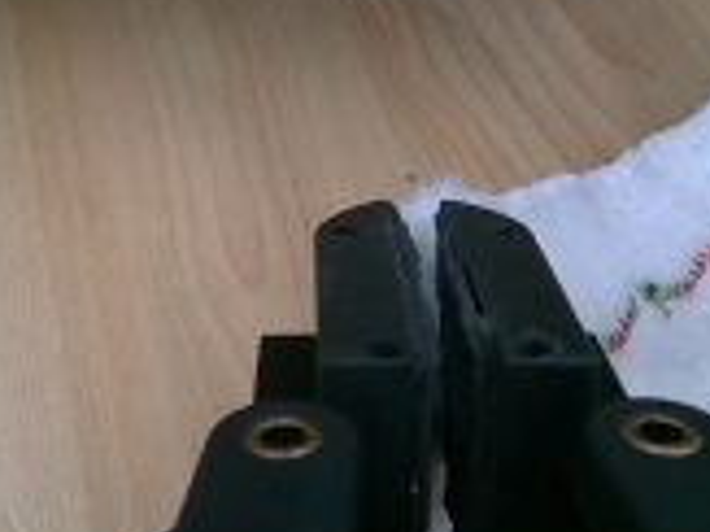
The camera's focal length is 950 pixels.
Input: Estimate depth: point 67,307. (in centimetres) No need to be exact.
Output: I'd say 20 centimetres.
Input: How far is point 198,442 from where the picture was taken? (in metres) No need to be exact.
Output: 0.19 metres.
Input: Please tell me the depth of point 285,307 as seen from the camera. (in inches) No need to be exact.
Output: 8 inches from the camera.
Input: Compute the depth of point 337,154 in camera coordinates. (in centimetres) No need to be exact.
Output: About 24 centimetres from the camera.
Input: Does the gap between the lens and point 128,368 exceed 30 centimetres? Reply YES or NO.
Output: NO
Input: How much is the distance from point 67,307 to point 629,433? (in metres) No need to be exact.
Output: About 0.16 metres apart.
